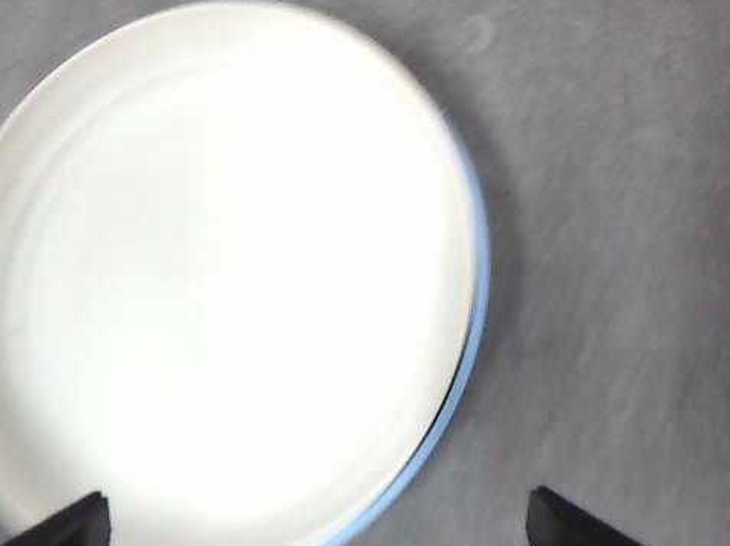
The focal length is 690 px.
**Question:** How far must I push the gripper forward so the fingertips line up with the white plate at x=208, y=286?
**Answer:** 15.7 cm

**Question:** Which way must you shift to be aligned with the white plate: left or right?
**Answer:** left

